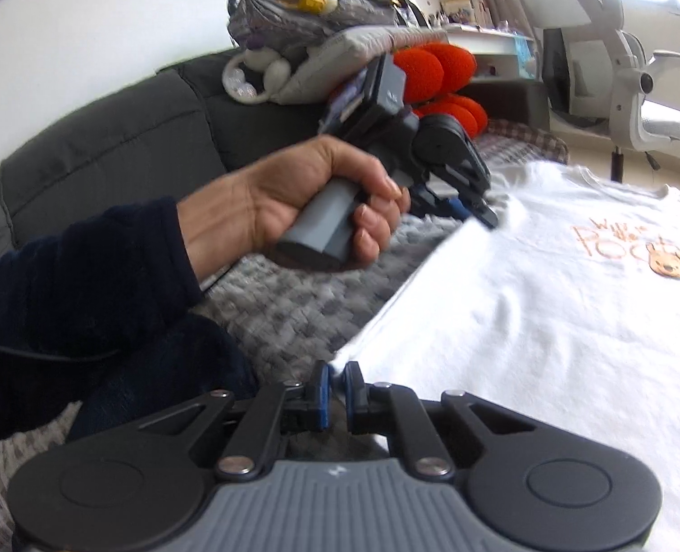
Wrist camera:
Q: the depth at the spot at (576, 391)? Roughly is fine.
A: Roughly 6 in
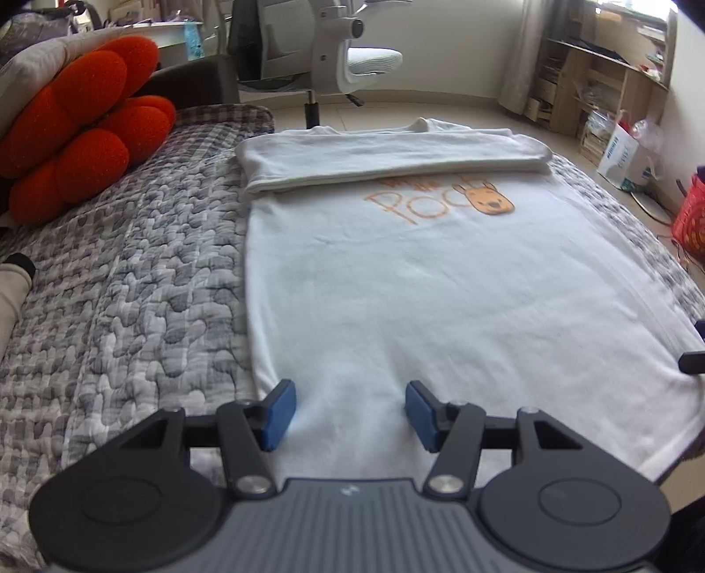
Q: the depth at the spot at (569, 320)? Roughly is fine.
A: Roughly 7 in
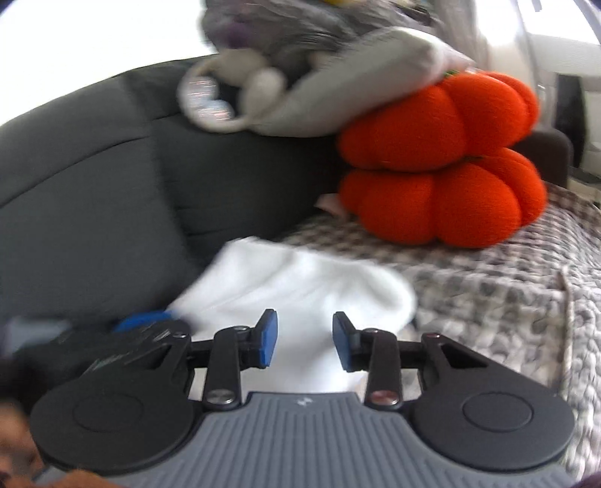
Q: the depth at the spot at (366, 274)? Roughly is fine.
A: Roughly 9 in
